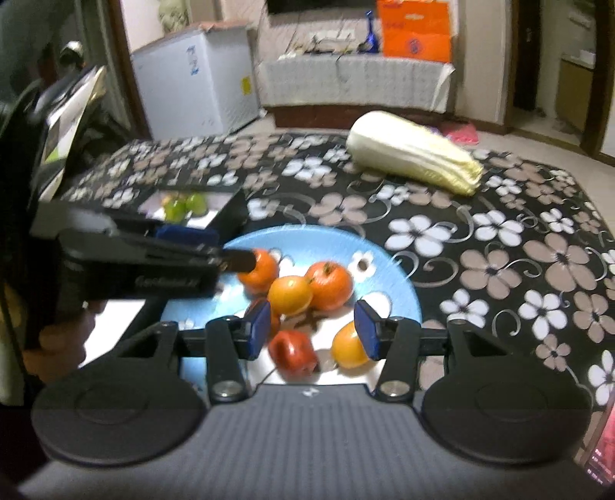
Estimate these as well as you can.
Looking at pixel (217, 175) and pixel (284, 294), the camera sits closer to pixel (284, 294).
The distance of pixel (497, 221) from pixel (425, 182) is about 0.122 metres.
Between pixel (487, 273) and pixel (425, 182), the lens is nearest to pixel (487, 273).
